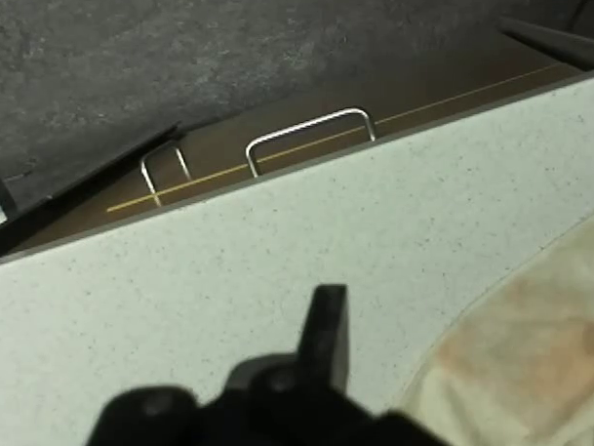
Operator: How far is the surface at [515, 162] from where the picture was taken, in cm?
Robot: Roughly 44.9 centimeters from the viewpoint.
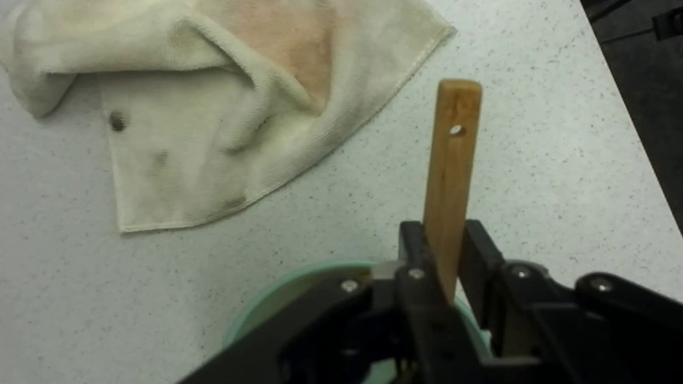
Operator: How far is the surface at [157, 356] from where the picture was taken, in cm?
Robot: Roughly 38.1 centimeters from the viewpoint.
